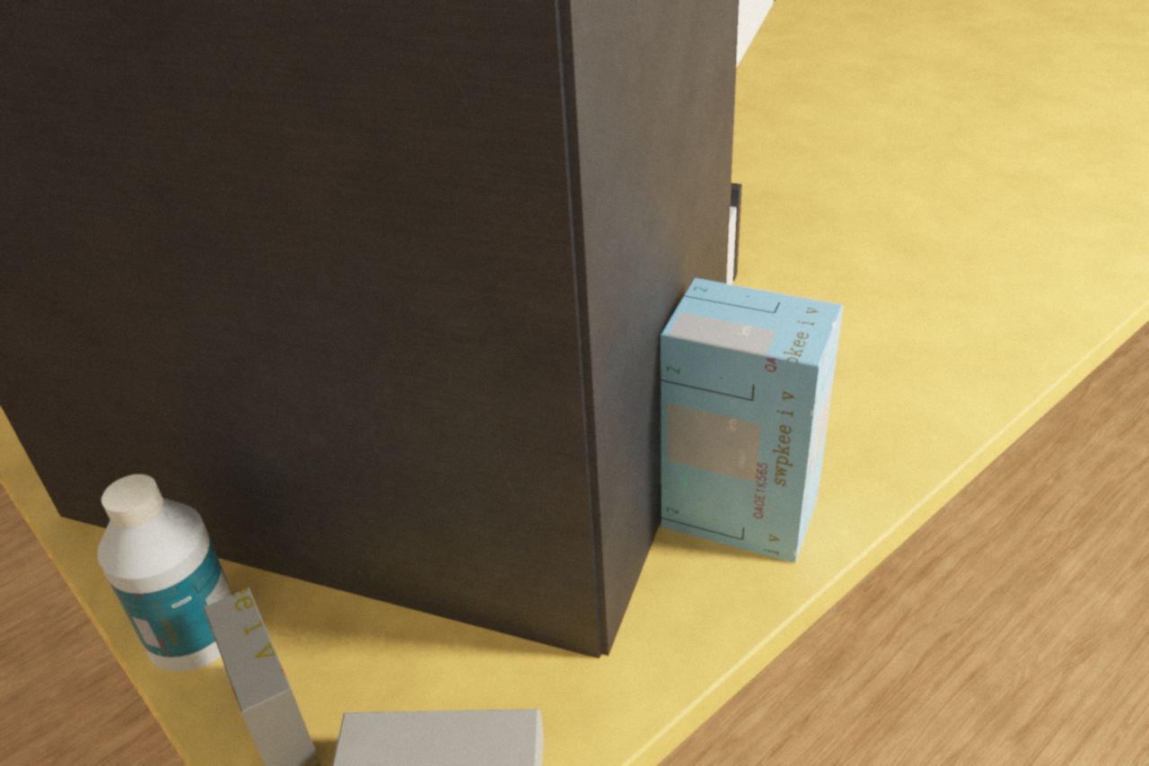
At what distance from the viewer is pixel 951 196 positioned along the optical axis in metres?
1.043

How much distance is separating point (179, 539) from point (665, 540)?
1.029 feet

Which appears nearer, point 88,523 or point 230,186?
point 230,186

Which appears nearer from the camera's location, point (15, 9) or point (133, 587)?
point (15, 9)

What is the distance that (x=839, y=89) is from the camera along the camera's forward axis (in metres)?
1.260

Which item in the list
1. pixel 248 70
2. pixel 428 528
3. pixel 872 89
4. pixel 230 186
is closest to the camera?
pixel 248 70

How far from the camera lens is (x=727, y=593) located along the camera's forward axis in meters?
0.667

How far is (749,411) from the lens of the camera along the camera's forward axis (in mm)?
617

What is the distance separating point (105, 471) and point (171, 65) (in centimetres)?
34.0

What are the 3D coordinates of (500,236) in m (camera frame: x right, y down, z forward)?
(-0.033, -0.065, 0.455)

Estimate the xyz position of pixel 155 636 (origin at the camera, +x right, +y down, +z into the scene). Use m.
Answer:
(-0.255, 0.154, 0.621)

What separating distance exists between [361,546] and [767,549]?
0.876ft

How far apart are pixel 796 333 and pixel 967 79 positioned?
82.6cm

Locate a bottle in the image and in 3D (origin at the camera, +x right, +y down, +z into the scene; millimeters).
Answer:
(162, 572), at (-238, 110, 589)

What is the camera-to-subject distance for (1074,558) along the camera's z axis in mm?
1671

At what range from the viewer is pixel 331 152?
45.8cm

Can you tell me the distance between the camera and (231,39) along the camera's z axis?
43.8 cm

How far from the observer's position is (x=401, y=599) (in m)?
0.668
